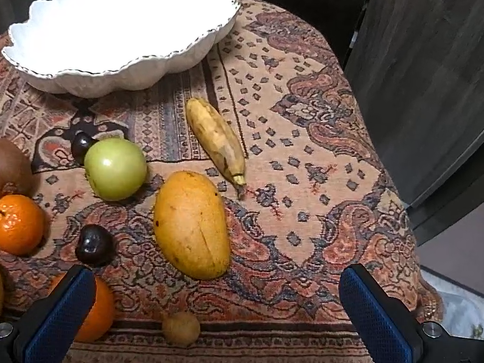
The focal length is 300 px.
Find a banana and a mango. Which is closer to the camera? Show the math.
Banana: at (218, 140), depth ~ 22.5 cm
Mango: at (189, 212), depth ~ 18.7 cm
Comparison: 18.7 < 22.5
Closer to the camera: mango
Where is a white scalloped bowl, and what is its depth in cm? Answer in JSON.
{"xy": [120, 29], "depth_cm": 34.8}
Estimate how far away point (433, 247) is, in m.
0.55
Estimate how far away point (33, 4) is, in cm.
29.7
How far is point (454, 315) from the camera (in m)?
0.17
